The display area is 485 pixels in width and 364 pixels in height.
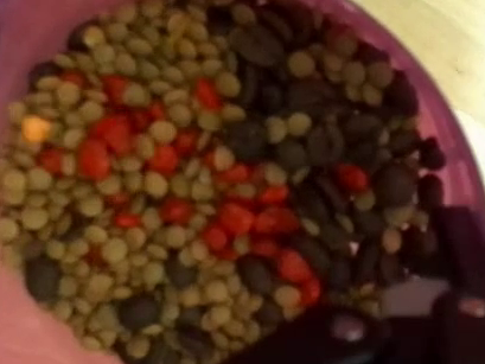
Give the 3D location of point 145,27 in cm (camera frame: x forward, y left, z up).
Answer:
(18.6, 2.0, 3.3)

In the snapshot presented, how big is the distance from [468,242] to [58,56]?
0.310 ft

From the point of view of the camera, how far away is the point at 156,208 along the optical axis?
18.8 centimetres

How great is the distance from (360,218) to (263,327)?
3.2 cm

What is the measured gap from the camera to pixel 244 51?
18.1 cm

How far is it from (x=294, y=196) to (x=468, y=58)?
16.3cm

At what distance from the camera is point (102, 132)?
18.6 centimetres

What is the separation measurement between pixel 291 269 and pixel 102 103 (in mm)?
53

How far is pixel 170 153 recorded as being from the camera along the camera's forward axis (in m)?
0.19

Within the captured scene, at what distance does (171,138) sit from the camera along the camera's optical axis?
18.6cm

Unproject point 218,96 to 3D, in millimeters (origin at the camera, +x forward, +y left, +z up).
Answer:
(185, 5, 18)

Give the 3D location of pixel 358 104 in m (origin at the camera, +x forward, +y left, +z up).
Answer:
(0.180, -0.024, 0.016)

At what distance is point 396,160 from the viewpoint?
0.18m

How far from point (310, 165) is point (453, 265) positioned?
4.9cm

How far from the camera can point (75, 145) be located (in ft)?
0.61

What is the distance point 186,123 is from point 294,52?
0.03 m

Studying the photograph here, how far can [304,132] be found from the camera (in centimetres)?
18.2

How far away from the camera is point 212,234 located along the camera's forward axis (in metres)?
0.19
